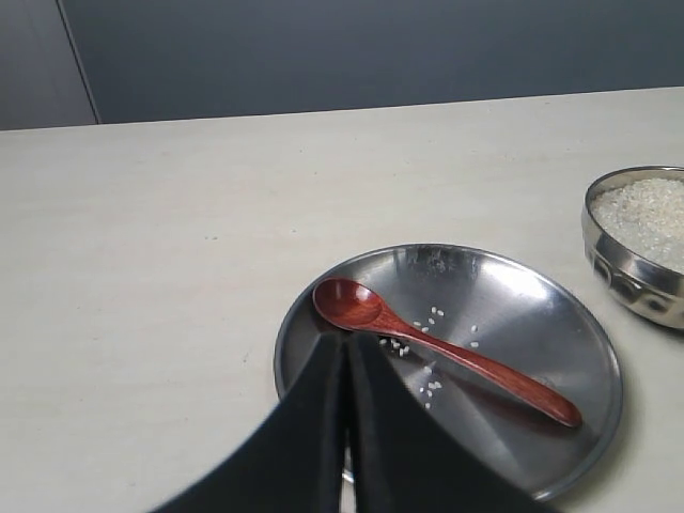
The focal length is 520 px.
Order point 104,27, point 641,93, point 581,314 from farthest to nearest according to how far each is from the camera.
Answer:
point 104,27, point 641,93, point 581,314

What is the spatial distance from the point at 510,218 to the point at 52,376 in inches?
14.24

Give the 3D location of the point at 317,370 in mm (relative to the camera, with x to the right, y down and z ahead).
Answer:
(-4, 25, 96)

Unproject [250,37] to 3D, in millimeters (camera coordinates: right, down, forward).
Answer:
(-144, -313, 851)

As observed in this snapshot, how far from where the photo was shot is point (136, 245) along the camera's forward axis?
436 mm

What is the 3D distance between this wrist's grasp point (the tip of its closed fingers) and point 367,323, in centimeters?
22.5

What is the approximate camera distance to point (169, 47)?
0.846 metres

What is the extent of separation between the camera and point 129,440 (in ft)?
0.947

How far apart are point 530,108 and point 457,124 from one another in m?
0.103

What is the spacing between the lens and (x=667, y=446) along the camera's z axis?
27.7 cm

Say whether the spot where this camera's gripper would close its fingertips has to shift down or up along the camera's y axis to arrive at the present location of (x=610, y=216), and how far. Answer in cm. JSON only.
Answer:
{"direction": "up", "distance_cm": 4.3}

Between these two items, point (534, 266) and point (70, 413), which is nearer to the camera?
point (70, 413)

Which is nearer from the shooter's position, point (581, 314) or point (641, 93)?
point (581, 314)

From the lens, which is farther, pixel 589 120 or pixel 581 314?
pixel 589 120

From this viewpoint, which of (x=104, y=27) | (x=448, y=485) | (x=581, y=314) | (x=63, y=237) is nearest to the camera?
(x=448, y=485)

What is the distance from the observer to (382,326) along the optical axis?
338mm

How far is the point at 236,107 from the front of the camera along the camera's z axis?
913 millimetres

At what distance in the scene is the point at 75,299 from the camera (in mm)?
384

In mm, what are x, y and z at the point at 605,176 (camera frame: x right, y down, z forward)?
(191, -40, 382)

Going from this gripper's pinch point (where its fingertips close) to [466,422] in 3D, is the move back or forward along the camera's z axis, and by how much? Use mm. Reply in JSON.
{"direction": "forward", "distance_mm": 168}

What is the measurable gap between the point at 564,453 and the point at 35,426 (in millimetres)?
284

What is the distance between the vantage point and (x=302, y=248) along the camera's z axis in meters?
0.426

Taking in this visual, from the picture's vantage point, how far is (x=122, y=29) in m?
0.825

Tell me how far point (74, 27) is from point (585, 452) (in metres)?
0.875

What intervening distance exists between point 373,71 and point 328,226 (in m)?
0.531

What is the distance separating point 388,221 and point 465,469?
15.47 inches

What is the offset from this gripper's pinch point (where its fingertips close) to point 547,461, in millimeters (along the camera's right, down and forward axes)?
(102, 82, 145)
